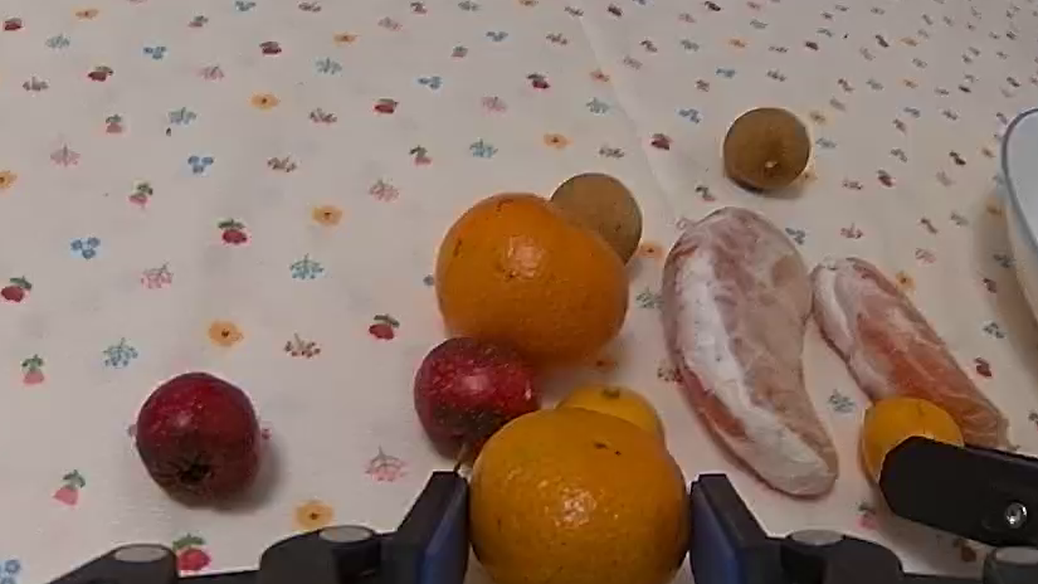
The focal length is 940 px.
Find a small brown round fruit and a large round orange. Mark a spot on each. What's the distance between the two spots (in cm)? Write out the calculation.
Small brown round fruit: pixel (610, 202), depth ≈ 24.1 cm
Large round orange: pixel (520, 276), depth ≈ 19.6 cm
Gap in the image plane ≈ 2.8 cm
Depth gap = 24.1 - 19.6 = 4.5 cm
Distance = √(gap in the image plane² + depth gap²) = √(2.8² + 4.5²) = 5.3 cm
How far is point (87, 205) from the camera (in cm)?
21.4
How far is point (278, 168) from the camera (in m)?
0.24
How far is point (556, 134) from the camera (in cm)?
29.2
